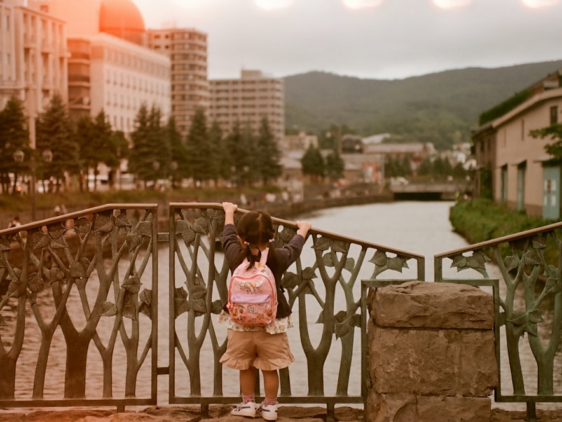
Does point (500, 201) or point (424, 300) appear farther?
point (500, 201)

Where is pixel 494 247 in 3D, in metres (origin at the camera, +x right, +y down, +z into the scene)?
(1.30, 0.22, 5.77)

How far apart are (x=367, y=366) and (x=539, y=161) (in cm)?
3556

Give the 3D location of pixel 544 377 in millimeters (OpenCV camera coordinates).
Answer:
(1638, 1031, 5883)

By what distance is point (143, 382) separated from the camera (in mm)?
15168

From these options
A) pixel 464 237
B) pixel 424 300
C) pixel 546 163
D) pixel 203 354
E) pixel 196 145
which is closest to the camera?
pixel 424 300

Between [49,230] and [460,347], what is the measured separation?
2582 millimetres

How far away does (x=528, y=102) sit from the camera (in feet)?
142

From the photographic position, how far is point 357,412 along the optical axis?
6.15 metres

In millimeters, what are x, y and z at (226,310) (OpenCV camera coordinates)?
(-336, 609, 5801)

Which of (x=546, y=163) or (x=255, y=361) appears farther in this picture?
(x=546, y=163)

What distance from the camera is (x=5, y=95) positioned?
2404 inches

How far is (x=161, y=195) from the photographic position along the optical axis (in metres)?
66.7

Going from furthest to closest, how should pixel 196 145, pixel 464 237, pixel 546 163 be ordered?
pixel 196 145, pixel 464 237, pixel 546 163

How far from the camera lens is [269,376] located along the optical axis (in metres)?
5.70

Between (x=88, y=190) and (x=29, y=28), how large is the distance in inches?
871

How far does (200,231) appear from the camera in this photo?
19.1 ft

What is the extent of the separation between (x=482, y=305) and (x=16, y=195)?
3954cm

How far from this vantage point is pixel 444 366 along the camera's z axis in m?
5.47

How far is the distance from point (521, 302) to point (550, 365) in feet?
64.5

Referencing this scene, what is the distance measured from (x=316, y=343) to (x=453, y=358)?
573 inches

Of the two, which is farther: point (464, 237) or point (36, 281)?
point (464, 237)

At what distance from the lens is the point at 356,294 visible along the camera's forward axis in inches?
1057
